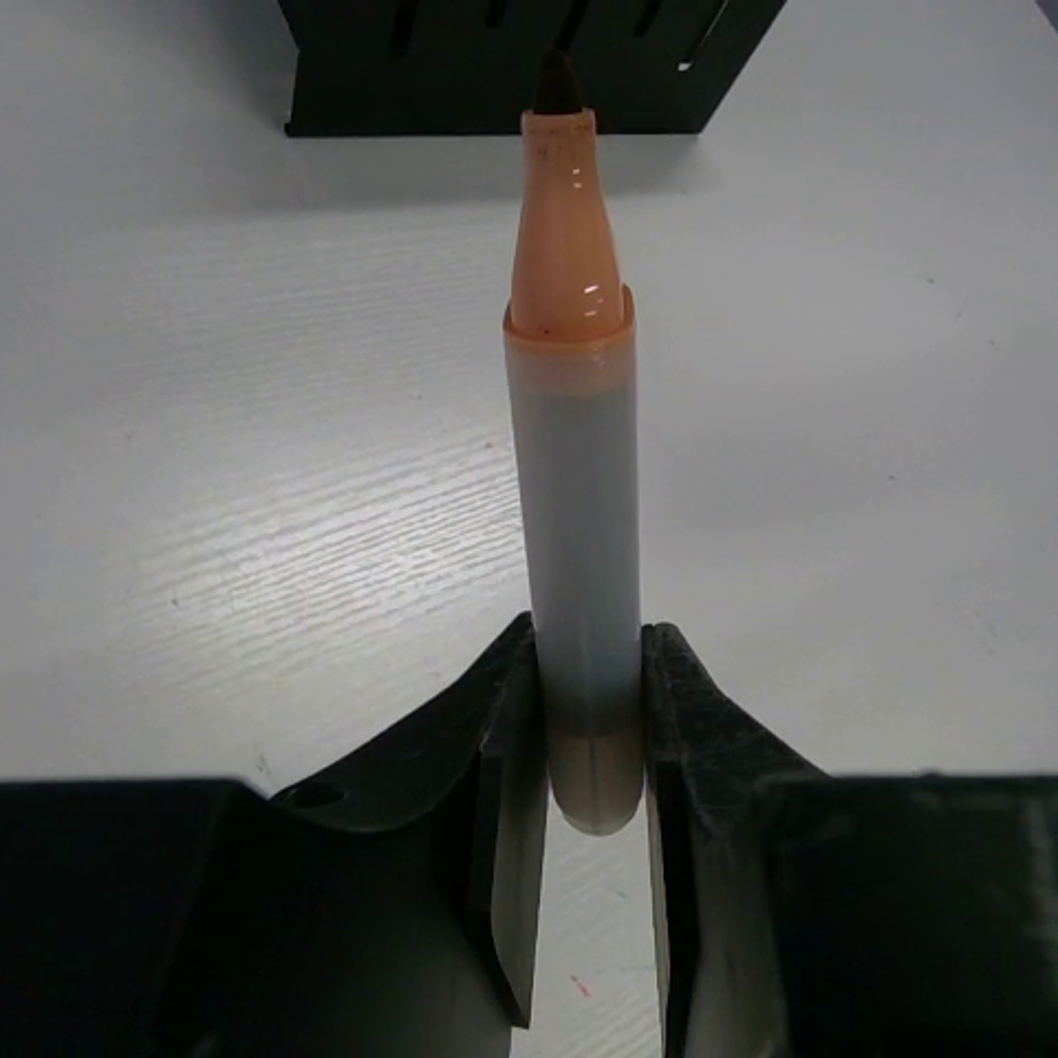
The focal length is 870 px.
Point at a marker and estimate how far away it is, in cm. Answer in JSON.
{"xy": [569, 320], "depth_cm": 8.8}
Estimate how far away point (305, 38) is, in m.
0.26
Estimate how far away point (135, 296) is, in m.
0.25
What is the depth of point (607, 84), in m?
0.34
